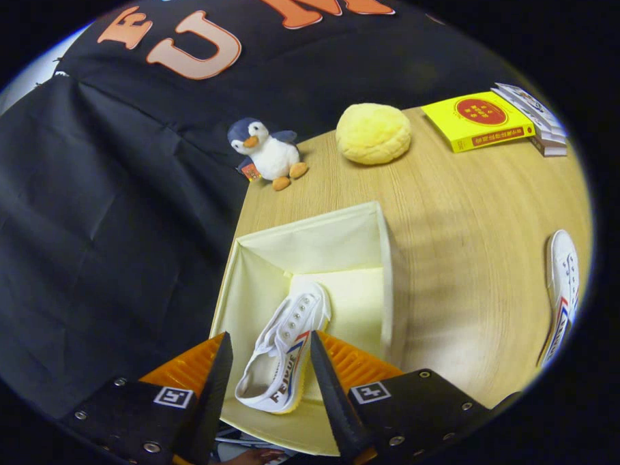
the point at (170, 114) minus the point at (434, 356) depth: 40.4 centimetres
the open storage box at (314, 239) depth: 24.2 centimetres
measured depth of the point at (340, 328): 29.3 centimetres
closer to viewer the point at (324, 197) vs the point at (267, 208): the point at (324, 197)
